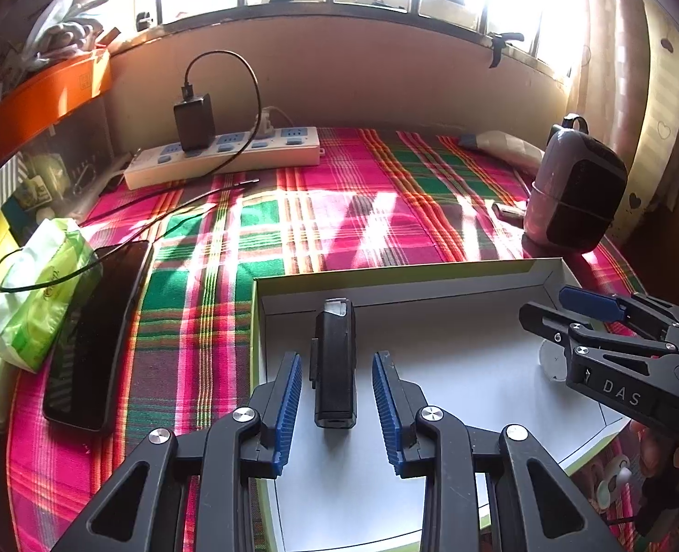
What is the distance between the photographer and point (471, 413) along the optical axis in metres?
0.139

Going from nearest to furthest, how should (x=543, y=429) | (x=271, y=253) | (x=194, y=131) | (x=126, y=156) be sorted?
1. (x=543, y=429)
2. (x=271, y=253)
3. (x=194, y=131)
4. (x=126, y=156)

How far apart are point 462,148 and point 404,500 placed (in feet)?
1.576

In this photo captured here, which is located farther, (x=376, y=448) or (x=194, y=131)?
(x=194, y=131)

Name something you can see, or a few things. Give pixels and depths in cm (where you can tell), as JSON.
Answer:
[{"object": "black phone", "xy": [96, 338], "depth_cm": 14.2}, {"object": "power strip", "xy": [225, 155], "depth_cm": 28.7}, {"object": "black oblong gadget", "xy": [334, 366], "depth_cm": 13.1}, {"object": "green tissue pack", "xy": [36, 292]}]

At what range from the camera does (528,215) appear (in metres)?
0.242

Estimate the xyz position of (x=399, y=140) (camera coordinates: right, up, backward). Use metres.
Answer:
(0.094, 0.210, -0.401)

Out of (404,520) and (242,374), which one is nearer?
(404,520)

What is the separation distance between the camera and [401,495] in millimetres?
109

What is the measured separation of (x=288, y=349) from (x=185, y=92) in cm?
32.0

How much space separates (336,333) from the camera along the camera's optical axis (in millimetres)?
142

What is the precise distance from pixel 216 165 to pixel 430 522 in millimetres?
349

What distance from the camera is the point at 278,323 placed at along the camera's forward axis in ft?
0.565

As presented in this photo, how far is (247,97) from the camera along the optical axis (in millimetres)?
379

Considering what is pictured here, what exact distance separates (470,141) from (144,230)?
0.479 metres

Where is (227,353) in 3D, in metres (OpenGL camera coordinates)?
(-0.067, -0.046, -0.158)

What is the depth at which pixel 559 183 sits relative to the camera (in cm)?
19.4

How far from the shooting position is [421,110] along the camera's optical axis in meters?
0.436
